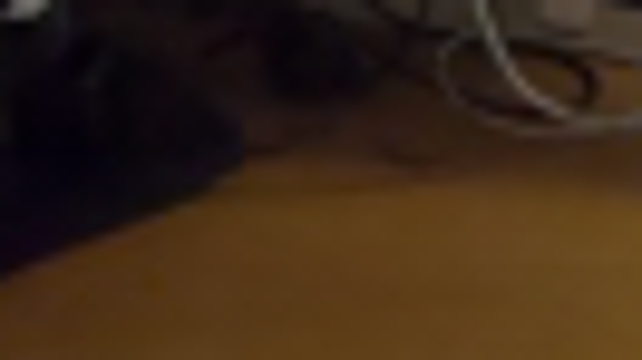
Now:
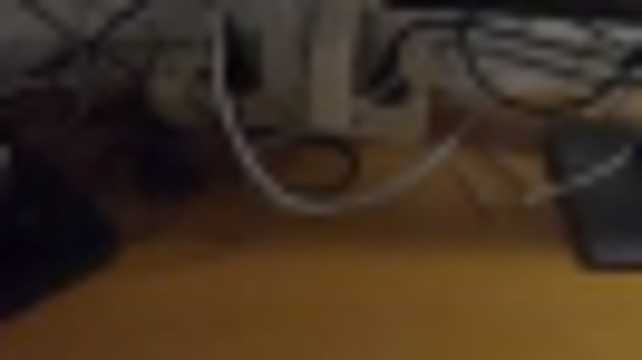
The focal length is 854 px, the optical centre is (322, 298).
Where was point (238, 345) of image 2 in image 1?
[446, 327]
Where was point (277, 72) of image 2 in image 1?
out of view
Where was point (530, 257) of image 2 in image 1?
out of view
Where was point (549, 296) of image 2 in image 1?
out of view
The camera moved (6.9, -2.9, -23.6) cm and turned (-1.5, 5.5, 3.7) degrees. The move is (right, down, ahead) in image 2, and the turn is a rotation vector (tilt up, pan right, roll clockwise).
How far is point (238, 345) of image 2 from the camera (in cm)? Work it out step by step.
Same point in image 1: (446, 327)
Lens distortion: small
Corrected for the turn = (446, 327) rotated by (1.5, -5.5, -3.7) degrees = (364, 299)
Shift in x = 364 - 238 = 126 px
Pixels from centre = 364 - 322 = 42 px
Depth = (focal length * move right - pixels from centre * move ahead) / shift = (854 * 6.9 - 42 * (-23.6)) / 126 = (5892.6 - (-991.2)) / 126 = 6883.8 / 126 = 54.6 cm
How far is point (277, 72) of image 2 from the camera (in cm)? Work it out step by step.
Same point in image 1: out of view, so can't triangulate
Depth ~ 67.3 cm
